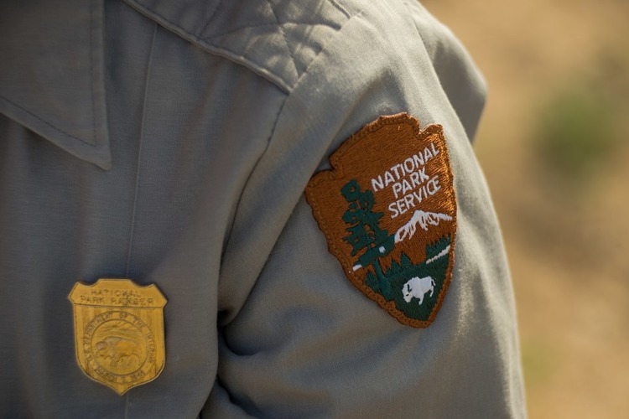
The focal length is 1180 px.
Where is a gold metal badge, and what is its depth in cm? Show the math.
Position in the image: (119, 332)
Opposite edges: (105, 278), (133, 386)
Size in pixels = sqrt((133 - 105)**2 + (386 - 278)**2) = 112 px
Actual size ~ 5.2 cm
Distance = focal length * actual size / size in pixels = 1180 * 5.2 / 112 = 54.8 cm
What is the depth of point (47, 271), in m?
0.542
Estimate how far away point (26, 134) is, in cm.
54.2
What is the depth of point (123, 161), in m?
0.538
